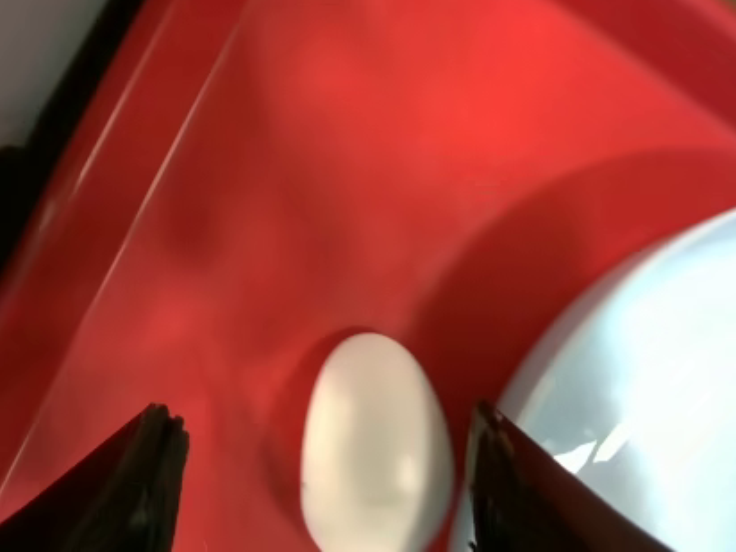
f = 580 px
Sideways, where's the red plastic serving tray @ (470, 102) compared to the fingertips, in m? right by 0.035
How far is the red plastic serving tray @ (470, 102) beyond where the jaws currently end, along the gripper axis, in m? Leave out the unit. 0.065
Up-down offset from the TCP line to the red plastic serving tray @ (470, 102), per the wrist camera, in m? up by 0.040
